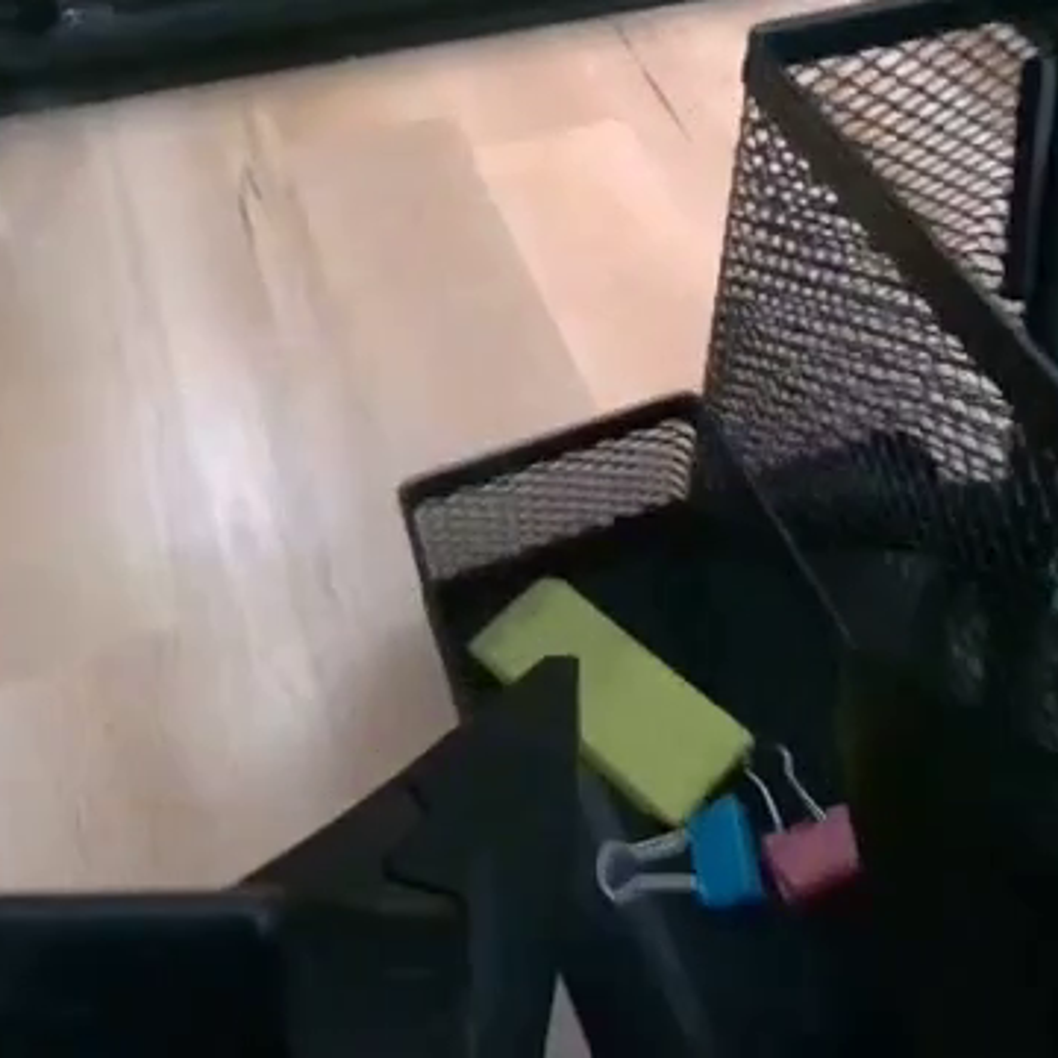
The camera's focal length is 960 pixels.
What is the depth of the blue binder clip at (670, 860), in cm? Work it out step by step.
Actual size ≈ 2.5 cm
Endpoints: (599, 872), (755, 846)
Size in the image = sqrt((755 - 599)^2 + (872 - 846)^2) = 158 px
Distance = focal length * actual size / size in the image = 960 * 2.5 / 158 = 15.2 cm
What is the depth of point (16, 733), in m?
0.16
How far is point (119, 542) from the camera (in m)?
0.18
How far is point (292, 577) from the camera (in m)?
0.18
